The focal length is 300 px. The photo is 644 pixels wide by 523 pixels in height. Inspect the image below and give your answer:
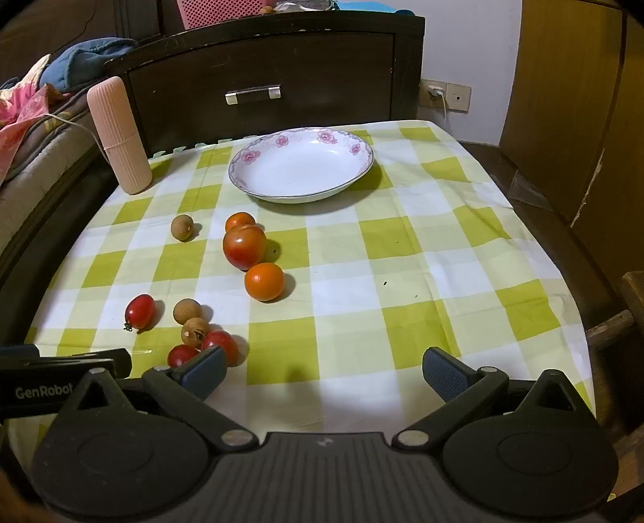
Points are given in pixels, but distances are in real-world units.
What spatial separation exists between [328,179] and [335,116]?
17.8cm

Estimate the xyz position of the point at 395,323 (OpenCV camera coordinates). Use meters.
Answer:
(0.058, 0.036, 0.239)

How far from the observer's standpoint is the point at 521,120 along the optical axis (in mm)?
686

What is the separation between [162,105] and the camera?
40.8 centimetres

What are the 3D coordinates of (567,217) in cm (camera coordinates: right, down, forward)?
(62.1, -15.9, 56.6)

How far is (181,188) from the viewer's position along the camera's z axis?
1.268 feet

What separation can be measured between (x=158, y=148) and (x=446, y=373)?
0.590m

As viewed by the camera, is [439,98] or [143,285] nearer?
[143,285]

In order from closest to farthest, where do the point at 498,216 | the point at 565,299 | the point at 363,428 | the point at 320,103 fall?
the point at 363,428 < the point at 565,299 < the point at 498,216 < the point at 320,103

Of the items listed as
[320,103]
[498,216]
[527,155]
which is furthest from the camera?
[527,155]

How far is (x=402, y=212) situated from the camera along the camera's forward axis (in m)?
0.325

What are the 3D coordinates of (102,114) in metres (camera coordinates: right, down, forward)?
(-0.299, -0.223, 0.273)

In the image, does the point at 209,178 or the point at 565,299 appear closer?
the point at 565,299

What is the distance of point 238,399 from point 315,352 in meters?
0.070

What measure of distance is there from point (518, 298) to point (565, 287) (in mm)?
77

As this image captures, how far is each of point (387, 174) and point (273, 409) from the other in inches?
12.34

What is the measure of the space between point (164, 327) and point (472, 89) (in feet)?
3.309

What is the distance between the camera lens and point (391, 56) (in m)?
0.370

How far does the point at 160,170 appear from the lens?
43.0cm

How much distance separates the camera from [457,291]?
254mm

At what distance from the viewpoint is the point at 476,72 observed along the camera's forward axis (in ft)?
2.219

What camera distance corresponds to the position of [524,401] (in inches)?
2.45

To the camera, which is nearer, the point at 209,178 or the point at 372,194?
the point at 372,194
